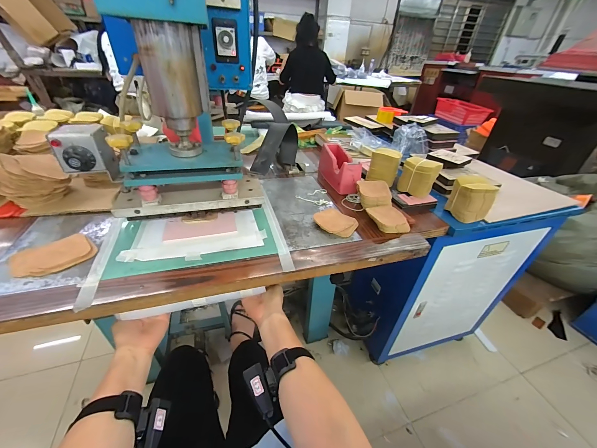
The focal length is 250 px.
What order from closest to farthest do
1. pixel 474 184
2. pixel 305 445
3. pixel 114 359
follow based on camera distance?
pixel 305 445, pixel 114 359, pixel 474 184

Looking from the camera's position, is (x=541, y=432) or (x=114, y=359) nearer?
(x=114, y=359)

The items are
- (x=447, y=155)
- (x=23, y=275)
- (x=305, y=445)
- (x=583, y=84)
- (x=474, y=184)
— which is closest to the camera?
(x=305, y=445)

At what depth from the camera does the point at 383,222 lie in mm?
592

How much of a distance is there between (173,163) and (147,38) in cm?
19.8

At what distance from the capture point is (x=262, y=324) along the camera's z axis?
470 millimetres

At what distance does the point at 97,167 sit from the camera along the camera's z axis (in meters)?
0.49

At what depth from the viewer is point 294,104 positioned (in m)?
2.28

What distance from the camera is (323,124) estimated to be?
1188mm

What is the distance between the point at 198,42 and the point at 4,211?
1.904 ft

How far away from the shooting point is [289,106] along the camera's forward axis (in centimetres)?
231.6

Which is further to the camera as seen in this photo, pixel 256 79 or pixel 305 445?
pixel 256 79

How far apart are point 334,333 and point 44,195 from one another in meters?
1.13

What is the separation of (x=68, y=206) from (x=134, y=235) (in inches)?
8.77

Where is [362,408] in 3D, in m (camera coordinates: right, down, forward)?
(0.253, 0.723, 0.988)

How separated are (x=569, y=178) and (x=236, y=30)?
1843 millimetres

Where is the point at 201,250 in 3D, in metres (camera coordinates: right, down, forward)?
(-0.197, 0.053, 0.514)

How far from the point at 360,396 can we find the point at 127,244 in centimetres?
101.8

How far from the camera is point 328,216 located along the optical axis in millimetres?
623

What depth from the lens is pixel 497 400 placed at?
3.546 feet

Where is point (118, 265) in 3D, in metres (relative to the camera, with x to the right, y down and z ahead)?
(-0.336, 0.077, 0.471)

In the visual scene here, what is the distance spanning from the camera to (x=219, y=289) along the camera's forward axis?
45.9 centimetres
